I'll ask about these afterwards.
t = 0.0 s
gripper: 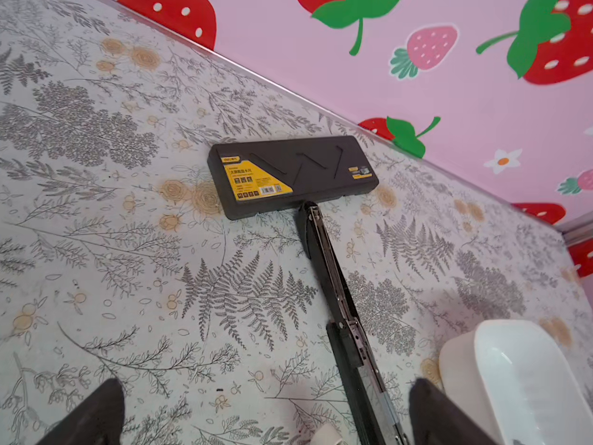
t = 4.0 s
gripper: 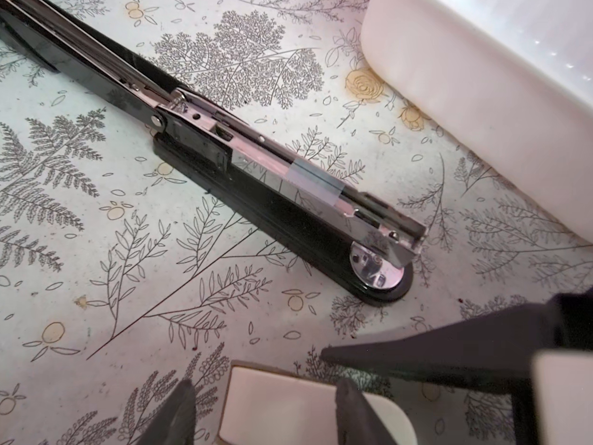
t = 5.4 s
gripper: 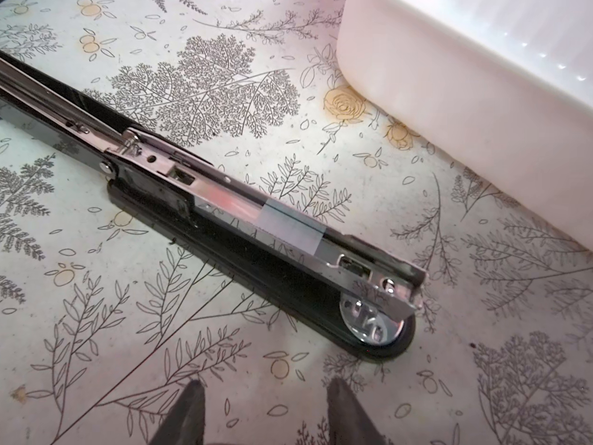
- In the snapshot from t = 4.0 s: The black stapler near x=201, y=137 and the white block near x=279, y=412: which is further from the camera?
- the black stapler
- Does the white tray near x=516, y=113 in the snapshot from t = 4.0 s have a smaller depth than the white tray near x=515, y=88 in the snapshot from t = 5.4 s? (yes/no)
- no
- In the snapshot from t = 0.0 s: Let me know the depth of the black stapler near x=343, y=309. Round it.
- 36 cm
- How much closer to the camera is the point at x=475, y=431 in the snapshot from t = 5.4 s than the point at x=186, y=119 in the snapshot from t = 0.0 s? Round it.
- 27 cm
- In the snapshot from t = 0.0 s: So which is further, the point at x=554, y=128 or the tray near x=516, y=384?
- the point at x=554, y=128
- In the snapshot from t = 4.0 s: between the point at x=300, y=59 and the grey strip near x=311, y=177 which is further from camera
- the point at x=300, y=59
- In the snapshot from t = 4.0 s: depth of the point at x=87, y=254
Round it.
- 14 cm
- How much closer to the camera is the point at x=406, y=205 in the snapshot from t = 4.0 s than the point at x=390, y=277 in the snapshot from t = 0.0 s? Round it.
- 26 cm
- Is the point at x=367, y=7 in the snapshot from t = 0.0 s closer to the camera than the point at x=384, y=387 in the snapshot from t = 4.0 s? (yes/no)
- no
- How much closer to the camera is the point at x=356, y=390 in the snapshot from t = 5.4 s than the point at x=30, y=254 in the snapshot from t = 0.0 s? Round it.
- 13 cm
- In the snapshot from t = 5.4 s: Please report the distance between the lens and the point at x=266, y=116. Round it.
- 19 cm
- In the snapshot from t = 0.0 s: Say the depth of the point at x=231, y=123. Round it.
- 44 cm
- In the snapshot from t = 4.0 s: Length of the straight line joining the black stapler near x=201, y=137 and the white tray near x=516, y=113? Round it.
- 17 cm
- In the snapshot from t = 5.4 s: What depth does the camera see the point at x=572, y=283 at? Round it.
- 18 cm
